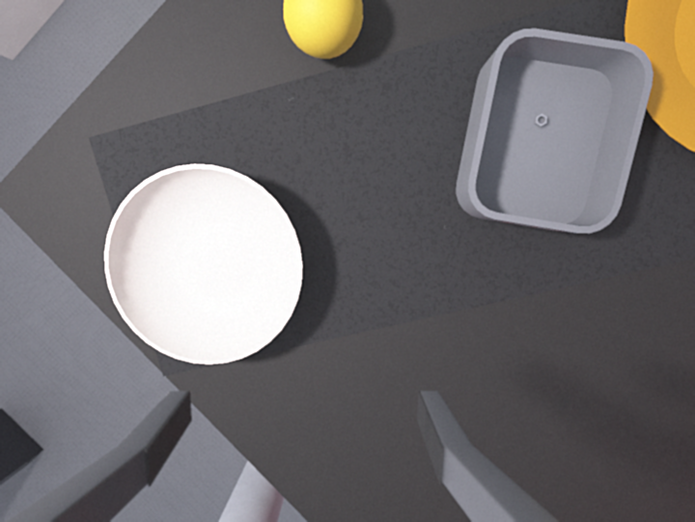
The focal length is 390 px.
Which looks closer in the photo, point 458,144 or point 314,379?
point 458,144

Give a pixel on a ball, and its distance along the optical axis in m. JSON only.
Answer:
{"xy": [323, 25], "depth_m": 0.303}

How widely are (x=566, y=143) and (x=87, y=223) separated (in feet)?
1.562

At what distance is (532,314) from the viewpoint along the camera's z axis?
1.260ft

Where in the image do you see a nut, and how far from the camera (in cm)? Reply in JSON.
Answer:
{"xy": [543, 120], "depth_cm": 35.5}

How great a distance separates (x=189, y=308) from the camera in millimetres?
391

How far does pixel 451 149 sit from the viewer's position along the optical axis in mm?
367

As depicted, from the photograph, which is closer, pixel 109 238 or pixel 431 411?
pixel 431 411

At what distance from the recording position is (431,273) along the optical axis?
38.3 cm

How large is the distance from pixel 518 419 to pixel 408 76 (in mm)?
357

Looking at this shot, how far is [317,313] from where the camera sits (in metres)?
0.394

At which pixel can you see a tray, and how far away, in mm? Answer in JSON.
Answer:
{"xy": [571, 140], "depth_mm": 358}

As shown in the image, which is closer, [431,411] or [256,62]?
[431,411]

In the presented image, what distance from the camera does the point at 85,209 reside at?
39.3cm

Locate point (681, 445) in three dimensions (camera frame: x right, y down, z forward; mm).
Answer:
(340, 187, 393)

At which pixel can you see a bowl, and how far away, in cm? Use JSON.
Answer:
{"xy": [203, 264], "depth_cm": 38.9}

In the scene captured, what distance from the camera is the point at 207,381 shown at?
1.346 feet

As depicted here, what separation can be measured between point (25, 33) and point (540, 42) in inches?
55.89

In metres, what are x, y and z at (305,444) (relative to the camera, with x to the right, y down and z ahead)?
(-0.045, 0.196, 0.414)

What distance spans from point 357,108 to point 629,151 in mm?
234

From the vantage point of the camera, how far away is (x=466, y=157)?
348 millimetres
